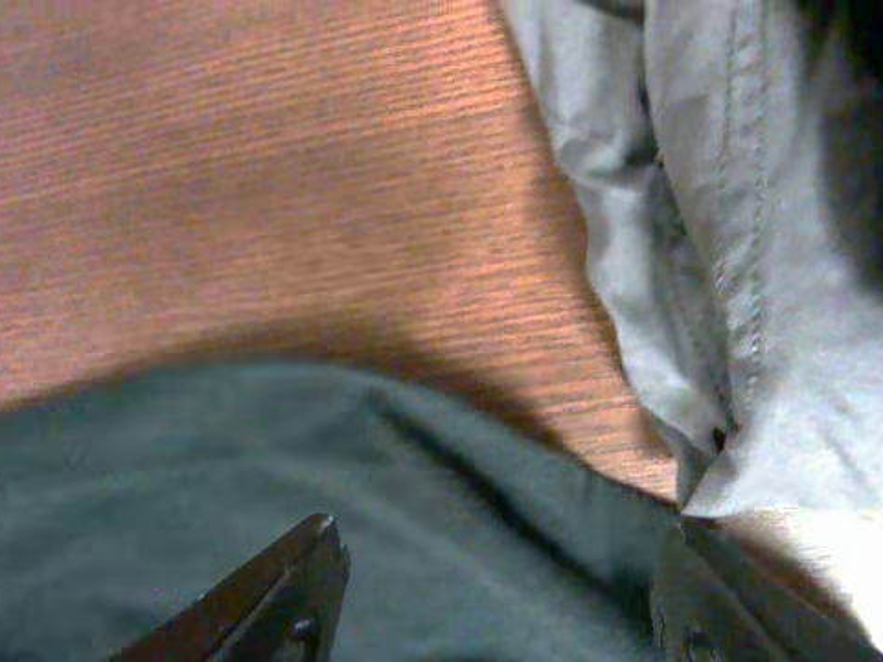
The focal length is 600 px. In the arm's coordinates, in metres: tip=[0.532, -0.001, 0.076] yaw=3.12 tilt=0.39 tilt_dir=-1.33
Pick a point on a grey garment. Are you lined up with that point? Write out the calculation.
Grey garment: pixel (751, 269)
Going straight down, the gripper lands at: (528, 436)
Error right in the image ≈ 0.048 m
Error up in the image ≈ 0.046 m
Image right, in the arm's axes = (cos(yaw), sin(yaw)) = (cos(3.12), sin(3.12)) = (-1.000, 0.022)
Image up, in the arm's axes = (-sin(yaw), cos(yaw)) = (-0.022, -1.000)
Move = error right × image right + error up × image up = 0.048 × (-1.000, 0.022) + 0.046 × (-0.022, -1.000) = (-0.049, -0.045) m
Goal = tip + move = (0.532, -0.001) + (-0.049, -0.045) = (0.483, -0.046) m
Distance to move = √((-0.049)² + (-0.045)²) = 0.067 m
Lined up (within 0.02 m)? 0.067 ≥ 0.02, so no
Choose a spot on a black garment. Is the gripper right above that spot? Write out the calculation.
Black garment: pixel (105, 495)
Going straight down, the gripper lands at: (528, 436)
Error right in the image ≈ -0.137 m
Error up in the image ≈ -0.025 m
Image right, in the arm's axes = (cos(yaw), sin(yaw)) = (cos(3.12), sin(3.12)) = (-1.000, 0.022)
Image up, in the arm's axes = (-sin(yaw), cos(yaw)) = (-0.022, -1.000)
Move = error right × image right + error up × image up = -0.137 × (-1.000, 0.022) + (-0.025) × (-0.022, -1.000) = (0.138, 0.022) m
Goal = tip + move = (0.532, -0.001) + (0.138, 0.022) = (0.670, 0.021) m
Distance to move = √(0.138² + 0.022²) = 0.140 m
Lined up (within 0.02 m)? 0.140 ≥ 0.02, so no
